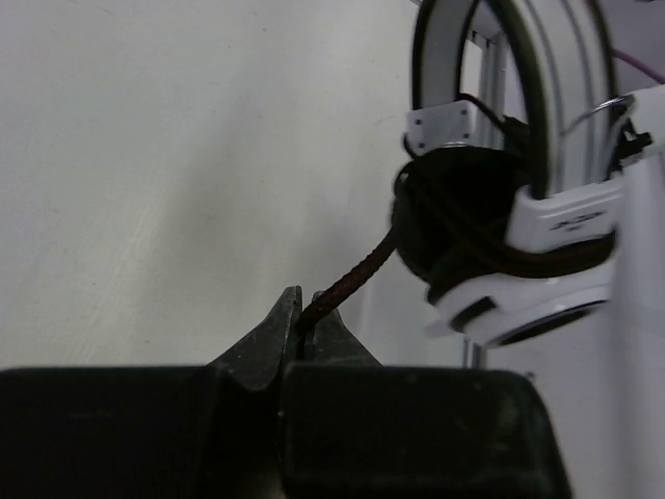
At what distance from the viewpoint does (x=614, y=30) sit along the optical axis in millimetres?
630

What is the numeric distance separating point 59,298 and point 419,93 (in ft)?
0.96

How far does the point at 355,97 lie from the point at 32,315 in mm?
381

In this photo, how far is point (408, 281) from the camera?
433 millimetres

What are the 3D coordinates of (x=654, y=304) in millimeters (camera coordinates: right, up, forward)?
(516, -79, 631)

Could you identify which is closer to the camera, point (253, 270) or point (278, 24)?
point (253, 270)

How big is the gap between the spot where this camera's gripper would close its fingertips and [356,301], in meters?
0.25

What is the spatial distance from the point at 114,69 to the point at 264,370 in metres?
0.38

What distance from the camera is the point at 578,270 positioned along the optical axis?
0.626ft

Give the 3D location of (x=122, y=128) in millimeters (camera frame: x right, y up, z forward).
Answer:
(-173, 107, 346)

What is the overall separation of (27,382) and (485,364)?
0.47 metres

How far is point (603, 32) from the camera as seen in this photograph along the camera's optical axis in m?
0.15

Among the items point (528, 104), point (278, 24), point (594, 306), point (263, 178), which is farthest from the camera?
point (278, 24)

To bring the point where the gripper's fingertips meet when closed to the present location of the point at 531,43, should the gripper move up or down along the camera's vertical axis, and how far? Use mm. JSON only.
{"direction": "up", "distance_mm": 97}

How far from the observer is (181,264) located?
33.6cm

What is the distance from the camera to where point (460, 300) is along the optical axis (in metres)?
0.21

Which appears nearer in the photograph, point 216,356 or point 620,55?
point 216,356

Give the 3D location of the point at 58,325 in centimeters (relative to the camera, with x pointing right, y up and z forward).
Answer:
(-18.9, -5.1, 28.7)

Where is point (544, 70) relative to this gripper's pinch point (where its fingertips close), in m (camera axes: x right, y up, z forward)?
(0.090, 0.087, 0.005)

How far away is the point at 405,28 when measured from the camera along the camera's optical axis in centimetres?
54.9

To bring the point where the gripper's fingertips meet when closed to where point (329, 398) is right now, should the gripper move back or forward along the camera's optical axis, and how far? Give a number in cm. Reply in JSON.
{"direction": "back", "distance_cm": 11.6}

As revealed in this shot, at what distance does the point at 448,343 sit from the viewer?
0.43 m

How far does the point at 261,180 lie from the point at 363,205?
4.42 inches

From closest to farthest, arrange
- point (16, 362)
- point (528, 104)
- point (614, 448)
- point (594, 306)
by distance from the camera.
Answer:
point (528, 104), point (594, 306), point (16, 362), point (614, 448)

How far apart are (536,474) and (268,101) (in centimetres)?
43.3

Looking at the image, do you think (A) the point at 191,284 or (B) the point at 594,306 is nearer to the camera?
(B) the point at 594,306

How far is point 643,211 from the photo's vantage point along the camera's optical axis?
69.4 cm
